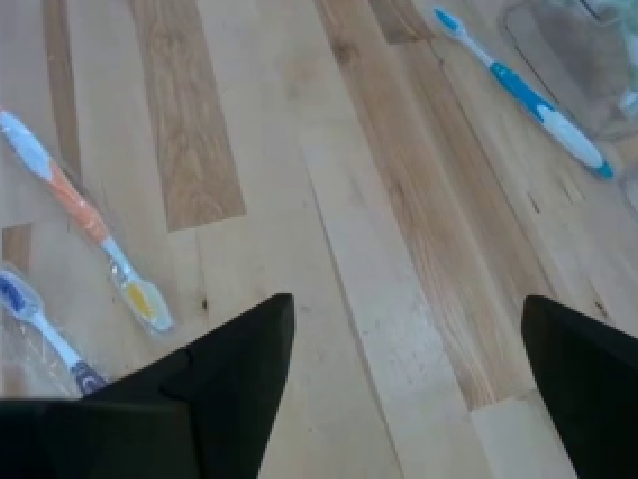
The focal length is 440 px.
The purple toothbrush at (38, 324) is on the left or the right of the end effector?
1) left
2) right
1)
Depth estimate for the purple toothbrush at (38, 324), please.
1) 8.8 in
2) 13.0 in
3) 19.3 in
1)
